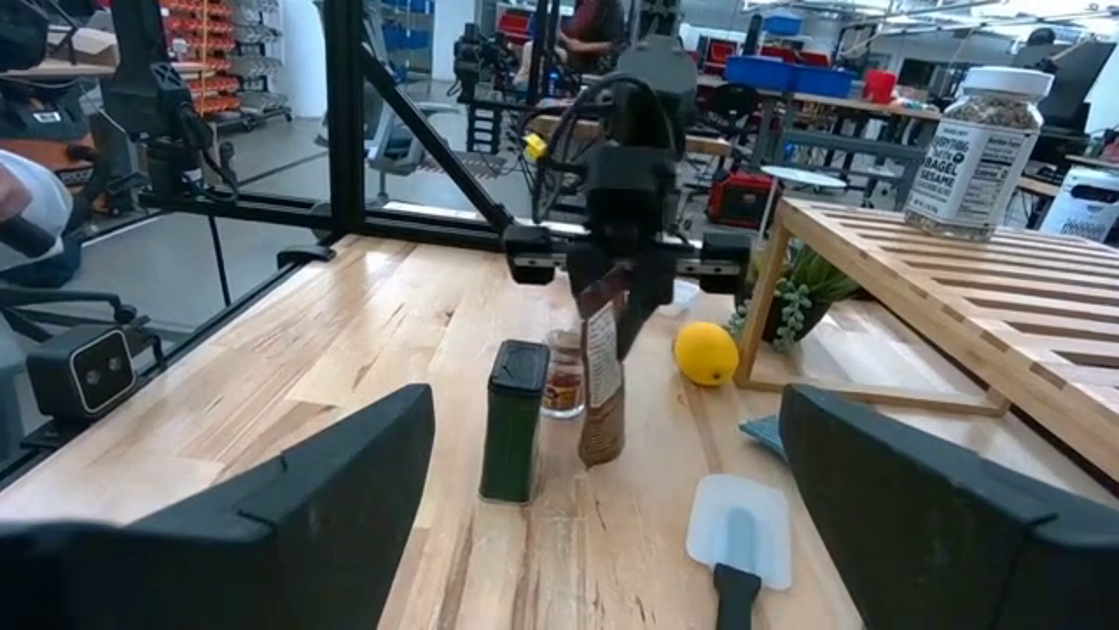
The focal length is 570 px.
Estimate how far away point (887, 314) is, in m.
0.72
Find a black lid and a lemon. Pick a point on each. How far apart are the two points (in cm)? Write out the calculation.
Black lid: at (518, 375), depth ≈ 32.1 cm
Lemon: at (705, 349), depth ≈ 48.2 cm
Gap in the image plane ≈ 14.8 cm
Depth gap = 48.2 - 32.1 = 16.1 cm
Straight-line distance = √(gap in the image plane² + depth gap²) = √(14.8² + 16.1²) = 21.9 cm
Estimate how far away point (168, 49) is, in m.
0.70
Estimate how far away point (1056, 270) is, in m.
0.34
